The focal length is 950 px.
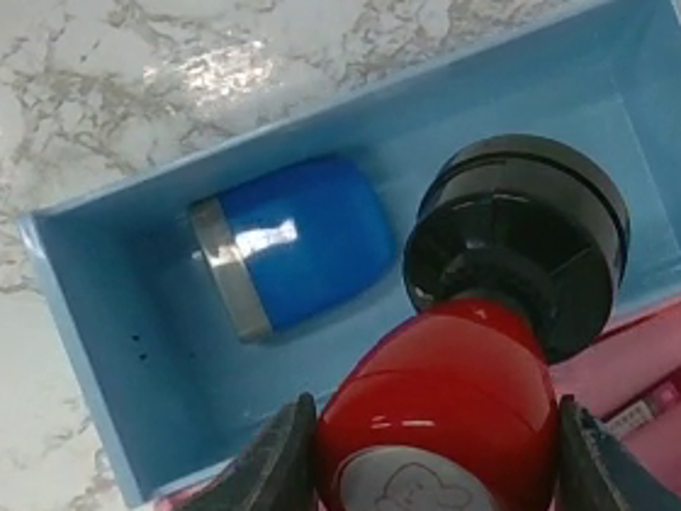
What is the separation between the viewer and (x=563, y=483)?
12.2 cm

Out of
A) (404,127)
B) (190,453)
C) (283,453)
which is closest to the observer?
(283,453)

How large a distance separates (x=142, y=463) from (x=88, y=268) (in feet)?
0.169

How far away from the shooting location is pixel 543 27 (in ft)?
0.752

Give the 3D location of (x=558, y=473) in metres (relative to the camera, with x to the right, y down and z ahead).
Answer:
(0.031, 0.031, 0.130)

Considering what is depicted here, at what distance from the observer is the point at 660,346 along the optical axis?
29.2cm

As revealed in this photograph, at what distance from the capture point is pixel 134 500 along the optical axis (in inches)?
8.90

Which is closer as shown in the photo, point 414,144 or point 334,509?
point 334,509

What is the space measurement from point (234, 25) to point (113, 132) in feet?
0.165

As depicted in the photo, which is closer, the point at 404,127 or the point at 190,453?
the point at 190,453

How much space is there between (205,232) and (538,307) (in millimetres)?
141

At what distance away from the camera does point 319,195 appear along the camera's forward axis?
278 mm

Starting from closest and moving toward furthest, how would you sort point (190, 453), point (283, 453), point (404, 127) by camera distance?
1. point (283, 453)
2. point (190, 453)
3. point (404, 127)

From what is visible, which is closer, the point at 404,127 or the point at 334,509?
the point at 334,509

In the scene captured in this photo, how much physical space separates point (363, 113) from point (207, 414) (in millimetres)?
106

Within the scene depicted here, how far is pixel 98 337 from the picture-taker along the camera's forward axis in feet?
0.781

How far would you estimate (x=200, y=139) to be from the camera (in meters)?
0.305

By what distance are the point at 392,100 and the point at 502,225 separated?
94mm

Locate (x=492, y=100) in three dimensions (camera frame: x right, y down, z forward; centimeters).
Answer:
(4.8, -4.8, 29.6)

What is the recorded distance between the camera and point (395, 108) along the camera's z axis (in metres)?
0.258

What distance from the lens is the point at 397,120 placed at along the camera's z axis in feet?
0.896

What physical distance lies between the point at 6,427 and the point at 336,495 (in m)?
0.204

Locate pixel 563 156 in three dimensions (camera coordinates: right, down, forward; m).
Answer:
(0.041, -0.018, 0.171)
